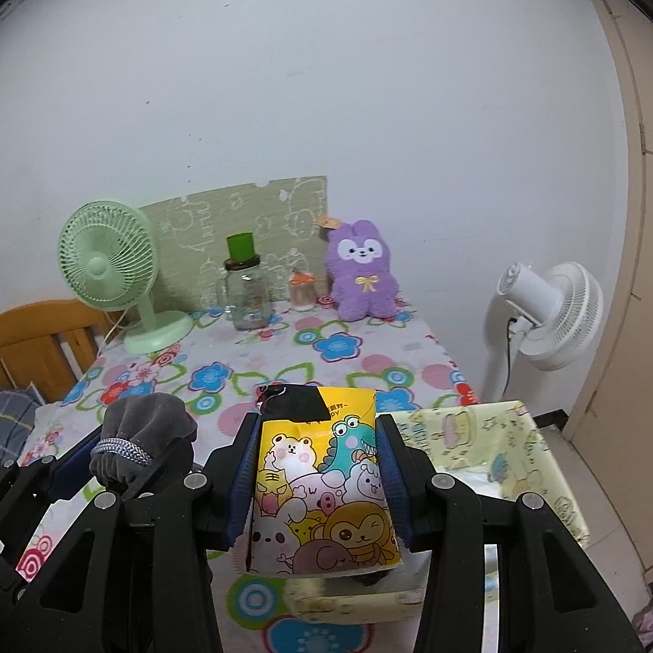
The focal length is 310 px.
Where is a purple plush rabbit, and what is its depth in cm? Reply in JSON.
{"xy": [358, 257], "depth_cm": 60.0}
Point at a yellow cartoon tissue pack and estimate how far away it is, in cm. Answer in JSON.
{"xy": [319, 509], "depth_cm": 9.2}
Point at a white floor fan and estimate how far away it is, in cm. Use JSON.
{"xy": [559, 307], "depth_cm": 56.8}
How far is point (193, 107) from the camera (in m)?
0.492
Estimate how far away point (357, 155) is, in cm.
58.5
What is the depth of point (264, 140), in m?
0.555
